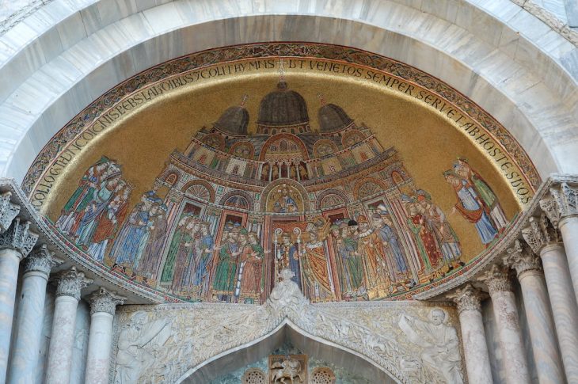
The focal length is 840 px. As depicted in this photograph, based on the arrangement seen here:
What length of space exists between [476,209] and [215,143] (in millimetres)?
3584

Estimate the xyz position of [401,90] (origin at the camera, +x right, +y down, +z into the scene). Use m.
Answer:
(1.45, -1.30, 10.77)

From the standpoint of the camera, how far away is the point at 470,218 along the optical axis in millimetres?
10836

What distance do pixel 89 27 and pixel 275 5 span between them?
2.35 m

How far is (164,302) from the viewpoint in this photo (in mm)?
11391

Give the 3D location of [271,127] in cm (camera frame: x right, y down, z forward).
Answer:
(-25, -89, 1160)

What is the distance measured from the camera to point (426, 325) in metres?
11.2

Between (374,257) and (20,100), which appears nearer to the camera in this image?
(20,100)

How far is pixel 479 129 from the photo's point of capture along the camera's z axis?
1028cm

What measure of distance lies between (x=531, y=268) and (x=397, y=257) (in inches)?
86.4

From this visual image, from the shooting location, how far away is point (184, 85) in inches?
427

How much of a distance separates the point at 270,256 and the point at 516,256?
357 centimetres

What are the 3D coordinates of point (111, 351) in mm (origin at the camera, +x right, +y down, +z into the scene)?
(-2313, 2081, 10906)

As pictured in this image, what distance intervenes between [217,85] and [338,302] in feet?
11.1

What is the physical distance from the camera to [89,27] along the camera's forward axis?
10.2 m

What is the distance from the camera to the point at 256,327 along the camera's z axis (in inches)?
443

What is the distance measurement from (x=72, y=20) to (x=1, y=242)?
2750 mm

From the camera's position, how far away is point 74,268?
408 inches

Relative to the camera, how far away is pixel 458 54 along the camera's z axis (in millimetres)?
10273

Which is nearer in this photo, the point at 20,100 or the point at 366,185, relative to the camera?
the point at 20,100

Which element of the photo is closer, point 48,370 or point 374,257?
point 48,370
